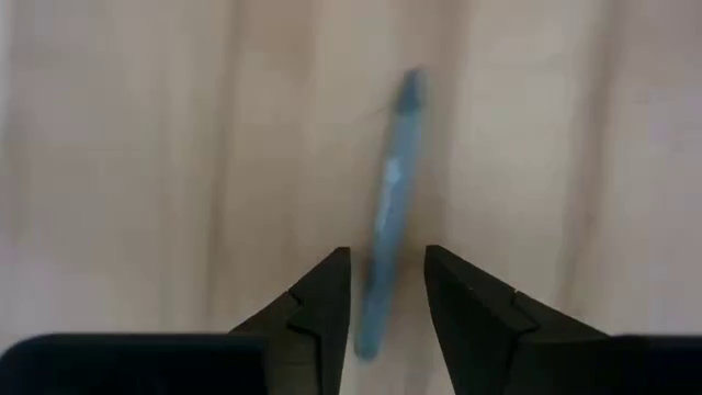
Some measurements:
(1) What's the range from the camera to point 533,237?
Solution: Maybe 11.2 cm.
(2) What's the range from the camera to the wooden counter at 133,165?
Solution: Maybe 10.8 cm.
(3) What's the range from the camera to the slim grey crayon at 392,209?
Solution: Maybe 11.0 cm.
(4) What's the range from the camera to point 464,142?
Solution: Maybe 10.9 cm.
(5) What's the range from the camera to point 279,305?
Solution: Maybe 6.8 cm.
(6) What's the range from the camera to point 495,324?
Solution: Maybe 6.3 cm.
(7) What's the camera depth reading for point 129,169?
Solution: 10.8 cm.
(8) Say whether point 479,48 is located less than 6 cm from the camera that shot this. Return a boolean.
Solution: False
